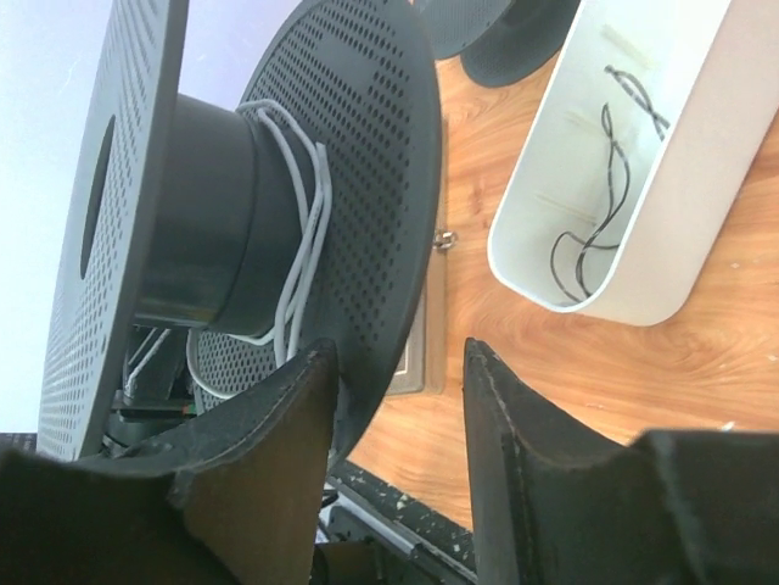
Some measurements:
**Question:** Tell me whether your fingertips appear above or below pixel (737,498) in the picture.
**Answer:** Above.

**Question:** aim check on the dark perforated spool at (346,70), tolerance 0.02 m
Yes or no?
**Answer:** No.

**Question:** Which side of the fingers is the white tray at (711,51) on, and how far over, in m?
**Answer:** 0.143 m to the right.

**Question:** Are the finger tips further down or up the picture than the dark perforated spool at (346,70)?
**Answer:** Down.

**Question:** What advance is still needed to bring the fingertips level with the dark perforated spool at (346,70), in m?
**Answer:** 0.078 m.

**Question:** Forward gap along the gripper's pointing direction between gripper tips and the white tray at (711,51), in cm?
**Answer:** 15.8 cm.

